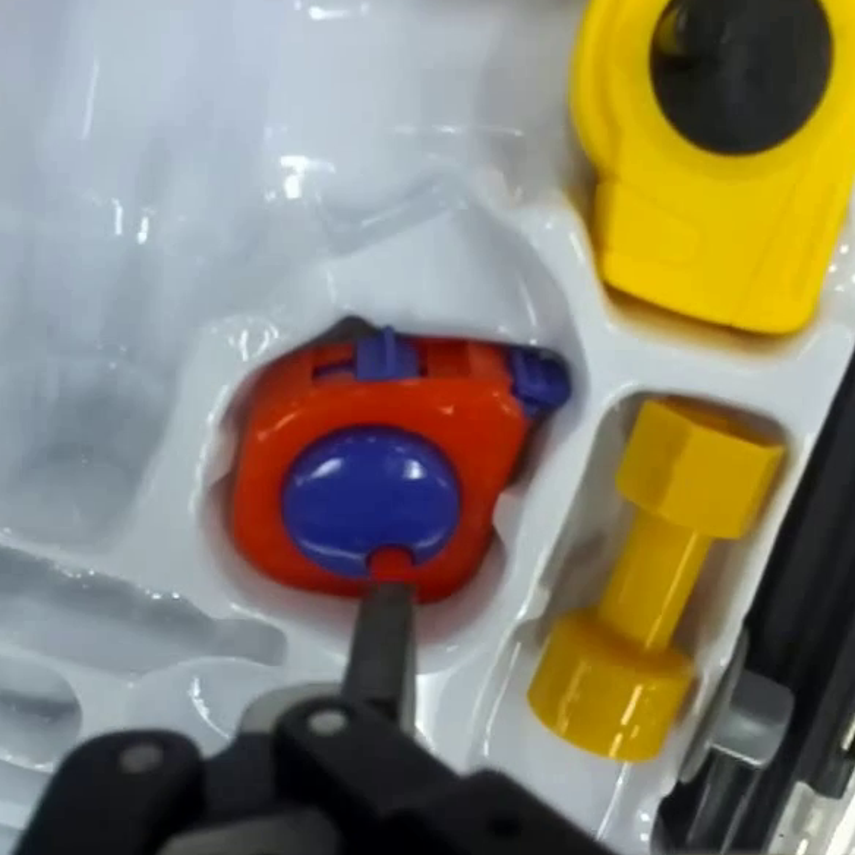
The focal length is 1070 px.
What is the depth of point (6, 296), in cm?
20.2
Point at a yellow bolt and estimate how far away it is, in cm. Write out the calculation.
Pixel: (611, 682)
Endpoints: (585, 749), (719, 411)
Span in pixels = √((719 − 585)² + (749 − 411)²) = 364 px
Real span ≈ 6.6 cm
Distance from the camera = focal length × real span ÷ span in pixels = 1070 × 6.6 ÷ 364 = 19.4 cm
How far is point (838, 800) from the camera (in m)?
0.212
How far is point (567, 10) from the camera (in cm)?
19.3
